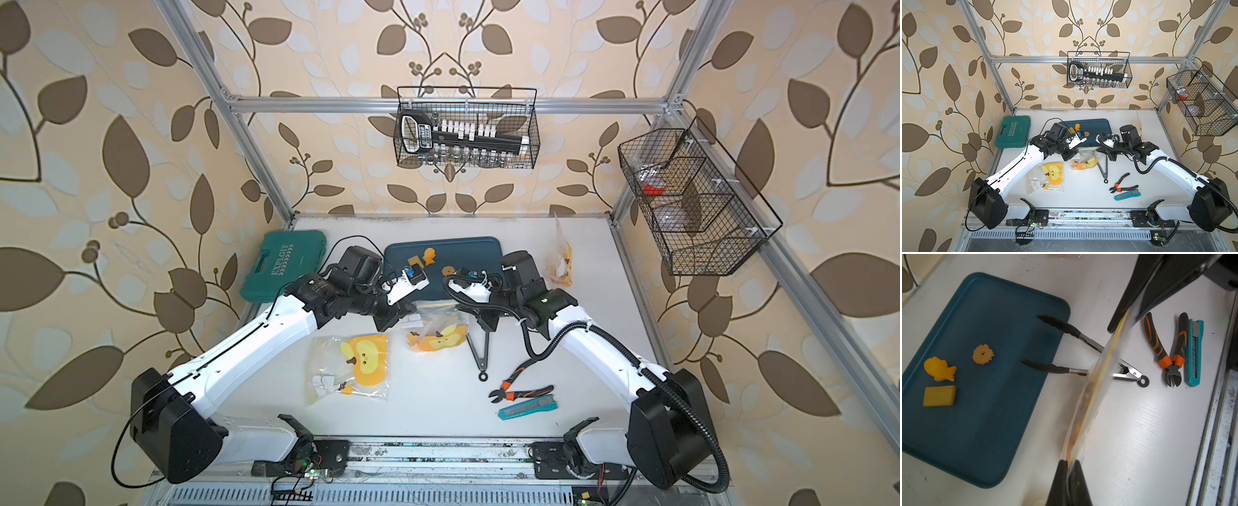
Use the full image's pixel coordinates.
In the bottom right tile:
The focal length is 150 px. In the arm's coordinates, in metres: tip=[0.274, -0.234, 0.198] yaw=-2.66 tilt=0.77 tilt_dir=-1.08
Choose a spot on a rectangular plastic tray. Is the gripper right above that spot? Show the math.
Rectangular plastic tray: at (987, 413)
Where the gripper would land: (1071, 445)
Offset right in the picture ~ -0.160 m
Offset up in the picture ~ 0.054 m
Picture right, in the arm's axes = (cos(yaw), sin(yaw)) = (cos(-2.66), sin(-2.66)) = (-0.886, -0.463)
Picture up, in the arm's axes = (-sin(yaw), cos(yaw)) = (0.463, -0.886)
Move = offset right * picture right + offset up * picture up = -0.160 * (-0.886, -0.463) + 0.054 * (0.463, -0.886) = (0.167, 0.026) m
New position = tip + move = (0.274, -0.234) + (0.167, 0.026) = (0.441, -0.208) m
Distance to move = sqrt(0.167**2 + 0.026**2) = 0.169 m
Lined up (within 0.02 m)? 0.169 >= 0.02, so no
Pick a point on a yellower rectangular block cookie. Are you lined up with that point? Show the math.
Yellower rectangular block cookie: at (939, 395)
Where the gripper would land: (1071, 445)
Offset right in the picture ~ -0.253 m
Offset up in the picture ~ 0.085 m
Picture right, in the arm's axes = (cos(yaw), sin(yaw)) = (cos(-2.66), sin(-2.66)) = (-0.886, -0.463)
Picture up, in the arm's axes = (-sin(yaw), cos(yaw)) = (0.463, -0.886)
Move = offset right * picture right + offset up * picture up = -0.253 * (-0.886, -0.463) + 0.085 * (0.463, -0.886) = (0.264, 0.042) m
New position = tip + move = (0.274, -0.234) + (0.264, 0.042) = (0.538, -0.192) m
Distance to move = sqrt(0.264**2 + 0.042**2) = 0.267 m
Lined up (within 0.02 m)? 0.267 >= 0.02, so no
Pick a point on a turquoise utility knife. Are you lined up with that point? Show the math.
Turquoise utility knife: at (1194, 351)
Where the gripper would land: (1071, 445)
Offset right in the picture ~ 0.261 m
Offset up in the picture ~ 0.173 m
Picture right, in the arm's axes = (cos(yaw), sin(yaw)) = (cos(-2.66), sin(-2.66)) = (-0.886, -0.463)
Picture up, in the arm's axes = (-sin(yaw), cos(yaw)) = (0.463, -0.886)
Move = offset right * picture right + offset up * picture up = 0.261 * (-0.886, -0.463) + 0.173 * (0.463, -0.886) = (-0.151, -0.274) m
New position = tip + move = (0.274, -0.234) + (-0.151, -0.274) = (0.123, -0.508) m
Distance to move = sqrt((-0.151)**2 + (-0.274)**2) = 0.313 m
Lined up (within 0.02 m)? 0.313 >= 0.02, so no
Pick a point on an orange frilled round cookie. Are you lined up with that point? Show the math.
Orange frilled round cookie: at (983, 354)
Where the gripper would land: (1071, 445)
Offset right in the picture ~ -0.184 m
Offset up in the picture ~ 0.170 m
Picture right, in the arm's axes = (cos(yaw), sin(yaw)) = (cos(-2.66), sin(-2.66)) = (-0.886, -0.463)
Picture up, in the arm's axes = (-sin(yaw), cos(yaw)) = (0.463, -0.886)
Move = offset right * picture right + offset up * picture up = -0.184 * (-0.886, -0.463) + 0.170 * (0.463, -0.886) = (0.242, -0.065) m
New position = tip + move = (0.274, -0.234) + (0.242, -0.065) = (0.516, -0.299) m
Distance to move = sqrt(0.242**2 + (-0.065)**2) = 0.251 m
Lined up (within 0.02 m)? 0.251 >= 0.02, so no
